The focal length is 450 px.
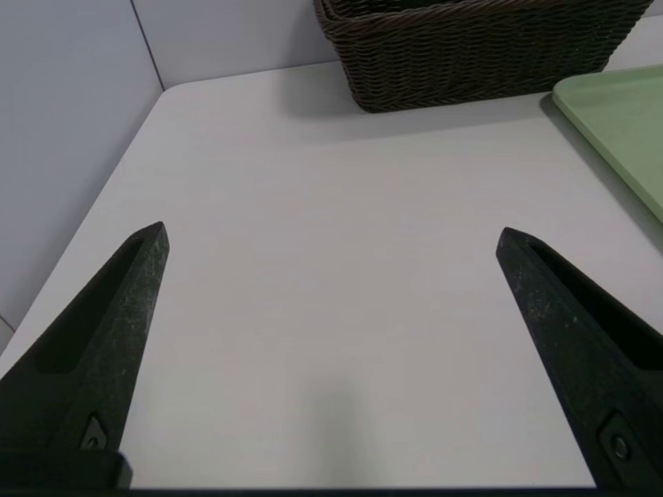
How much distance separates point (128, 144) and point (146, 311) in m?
0.46

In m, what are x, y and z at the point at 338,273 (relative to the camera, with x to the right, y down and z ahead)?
(0.004, 0.016, 0.300)

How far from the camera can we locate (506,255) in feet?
0.40

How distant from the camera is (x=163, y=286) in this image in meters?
0.31

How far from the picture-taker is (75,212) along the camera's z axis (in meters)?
0.39

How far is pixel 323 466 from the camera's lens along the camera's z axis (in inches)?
8.18

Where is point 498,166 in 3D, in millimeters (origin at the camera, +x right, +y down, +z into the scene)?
(133, -65, 367)

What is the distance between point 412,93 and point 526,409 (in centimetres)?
31.9

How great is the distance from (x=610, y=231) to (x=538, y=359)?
0.385 ft

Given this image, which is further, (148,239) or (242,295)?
(242,295)

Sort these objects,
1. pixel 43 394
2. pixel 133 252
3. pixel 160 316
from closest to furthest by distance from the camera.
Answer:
pixel 43 394, pixel 133 252, pixel 160 316

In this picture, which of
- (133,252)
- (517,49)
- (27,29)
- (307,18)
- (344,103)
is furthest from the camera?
(307,18)

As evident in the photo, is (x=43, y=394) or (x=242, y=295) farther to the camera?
(x=242, y=295)

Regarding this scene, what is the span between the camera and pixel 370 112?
46.1 centimetres

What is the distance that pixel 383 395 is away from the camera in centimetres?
23.1

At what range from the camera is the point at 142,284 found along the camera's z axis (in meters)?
0.10

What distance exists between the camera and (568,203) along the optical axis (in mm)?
324

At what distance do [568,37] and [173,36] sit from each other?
17.55 inches

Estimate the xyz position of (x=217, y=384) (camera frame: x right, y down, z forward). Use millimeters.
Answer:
(-65, 77, 246)

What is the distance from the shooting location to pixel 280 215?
0.35 metres

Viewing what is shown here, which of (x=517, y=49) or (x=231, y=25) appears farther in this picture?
(x=231, y=25)

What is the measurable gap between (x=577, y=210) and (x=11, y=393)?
0.34 meters

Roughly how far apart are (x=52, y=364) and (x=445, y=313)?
0.23m
